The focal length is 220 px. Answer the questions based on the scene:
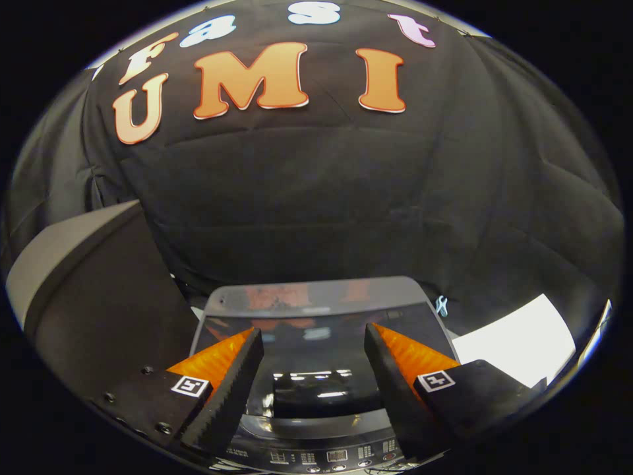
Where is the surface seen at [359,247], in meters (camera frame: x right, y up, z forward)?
(0.179, -0.045, 0.884)

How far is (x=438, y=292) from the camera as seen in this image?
1.053 meters

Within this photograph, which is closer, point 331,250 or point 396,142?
point 396,142

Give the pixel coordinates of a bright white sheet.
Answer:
[518,343]

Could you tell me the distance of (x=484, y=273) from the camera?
0.844m

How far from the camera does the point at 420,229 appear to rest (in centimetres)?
85.7

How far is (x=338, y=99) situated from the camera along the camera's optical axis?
21.81 inches

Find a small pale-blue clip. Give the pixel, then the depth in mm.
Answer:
[442, 305], 1045 mm

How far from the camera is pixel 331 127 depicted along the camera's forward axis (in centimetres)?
61.0

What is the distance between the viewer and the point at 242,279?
101.5 cm

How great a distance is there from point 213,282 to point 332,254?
0.690 meters

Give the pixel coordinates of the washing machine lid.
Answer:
[316,309]

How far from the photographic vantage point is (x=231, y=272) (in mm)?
994

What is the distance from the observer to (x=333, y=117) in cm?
58.9

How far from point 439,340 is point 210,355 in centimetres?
32.5

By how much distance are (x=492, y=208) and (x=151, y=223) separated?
1.613 meters

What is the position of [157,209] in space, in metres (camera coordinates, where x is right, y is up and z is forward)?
(-0.715, 0.156, 0.781)

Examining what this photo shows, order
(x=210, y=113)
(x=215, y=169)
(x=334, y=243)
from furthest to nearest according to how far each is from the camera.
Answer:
(x=334, y=243), (x=215, y=169), (x=210, y=113)

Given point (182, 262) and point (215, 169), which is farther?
point (182, 262)

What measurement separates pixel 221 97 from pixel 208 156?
0.246m
